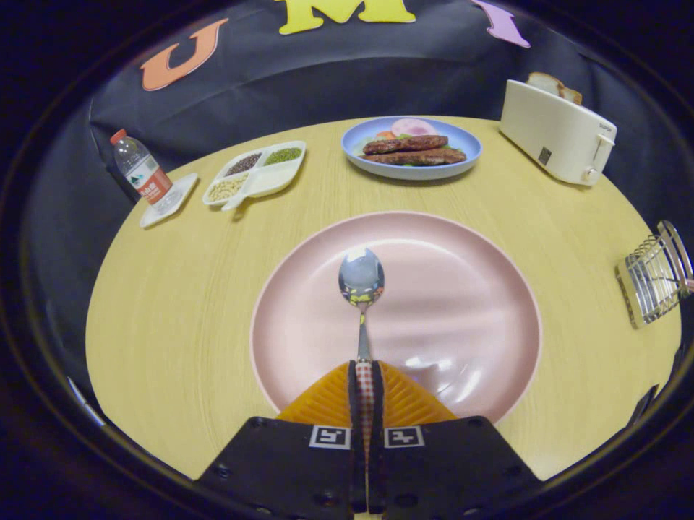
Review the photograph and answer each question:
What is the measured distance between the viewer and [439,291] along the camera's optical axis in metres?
0.170

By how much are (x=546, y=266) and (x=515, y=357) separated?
12.1 centimetres

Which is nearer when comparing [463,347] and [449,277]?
[463,347]

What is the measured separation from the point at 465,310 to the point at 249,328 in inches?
6.89

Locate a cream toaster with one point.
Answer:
(557, 131)

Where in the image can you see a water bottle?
(140, 167)

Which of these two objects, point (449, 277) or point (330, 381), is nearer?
point (330, 381)

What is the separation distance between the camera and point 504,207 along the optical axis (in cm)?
22.5

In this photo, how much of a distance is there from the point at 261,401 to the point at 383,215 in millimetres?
201

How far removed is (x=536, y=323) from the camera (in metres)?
0.116

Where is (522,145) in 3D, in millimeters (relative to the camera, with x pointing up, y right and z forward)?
(244, 306, 277)

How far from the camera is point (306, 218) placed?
0.808 feet

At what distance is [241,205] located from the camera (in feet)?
0.929

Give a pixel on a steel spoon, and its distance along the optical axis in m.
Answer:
[361,282], 0.178 m

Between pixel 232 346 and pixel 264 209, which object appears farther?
pixel 264 209

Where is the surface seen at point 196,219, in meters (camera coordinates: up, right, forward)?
(0.069, -0.223, 0.285)

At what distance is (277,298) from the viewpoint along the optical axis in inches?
6.65

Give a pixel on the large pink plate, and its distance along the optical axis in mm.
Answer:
(468,289), 165 mm

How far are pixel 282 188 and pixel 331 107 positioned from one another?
39.9cm

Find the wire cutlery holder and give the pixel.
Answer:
(651, 277)

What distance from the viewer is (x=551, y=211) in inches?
8.37

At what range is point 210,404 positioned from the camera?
0.435 feet
